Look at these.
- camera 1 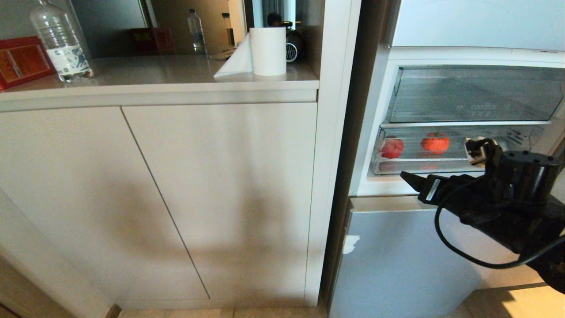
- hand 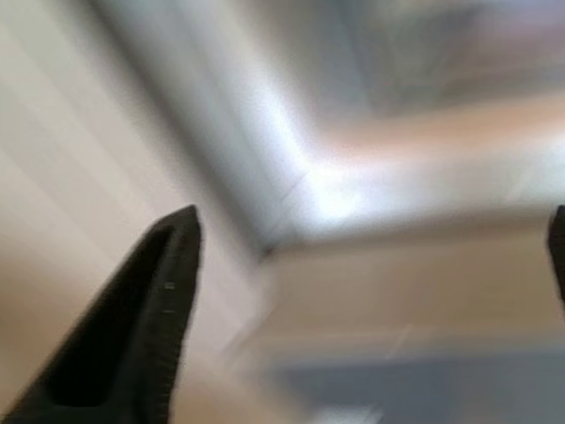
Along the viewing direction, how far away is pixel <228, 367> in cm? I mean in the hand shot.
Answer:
That's 27.9 centimetres.
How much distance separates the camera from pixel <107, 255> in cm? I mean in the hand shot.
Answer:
About 36.0 centimetres.
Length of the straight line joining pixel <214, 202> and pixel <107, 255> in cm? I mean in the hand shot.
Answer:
I'd say 10.7 centimetres.
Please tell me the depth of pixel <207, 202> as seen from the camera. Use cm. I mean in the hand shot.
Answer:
Looks like 28.6 centimetres.
